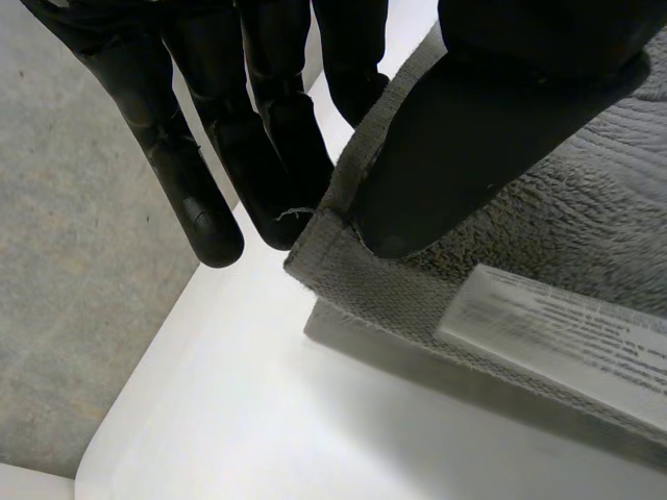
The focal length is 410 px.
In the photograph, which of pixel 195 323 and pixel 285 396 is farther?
pixel 195 323

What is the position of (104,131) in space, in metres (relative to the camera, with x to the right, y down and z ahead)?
(-0.316, -0.168, 0.559)

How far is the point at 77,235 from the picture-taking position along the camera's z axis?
549 millimetres

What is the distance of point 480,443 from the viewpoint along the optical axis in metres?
0.178

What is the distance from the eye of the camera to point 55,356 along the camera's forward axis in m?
0.543

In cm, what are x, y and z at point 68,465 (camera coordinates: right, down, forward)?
(-36.5, 29.0, 55.5)

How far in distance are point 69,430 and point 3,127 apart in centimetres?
40.5

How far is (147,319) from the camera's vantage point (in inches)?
23.71

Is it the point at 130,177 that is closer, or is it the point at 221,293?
the point at 221,293

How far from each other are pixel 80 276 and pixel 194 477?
36.4 cm

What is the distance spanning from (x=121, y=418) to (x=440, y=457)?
0.481 meters

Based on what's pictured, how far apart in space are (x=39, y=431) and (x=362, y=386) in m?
0.531

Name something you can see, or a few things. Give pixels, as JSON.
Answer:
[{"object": "unreadable label", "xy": [563, 339]}]

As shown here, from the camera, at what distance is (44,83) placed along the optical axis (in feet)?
1.705

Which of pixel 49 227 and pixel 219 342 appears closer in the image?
pixel 219 342

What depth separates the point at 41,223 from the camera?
526mm

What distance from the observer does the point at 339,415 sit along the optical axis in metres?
0.238

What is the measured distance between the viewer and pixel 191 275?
2.077 feet
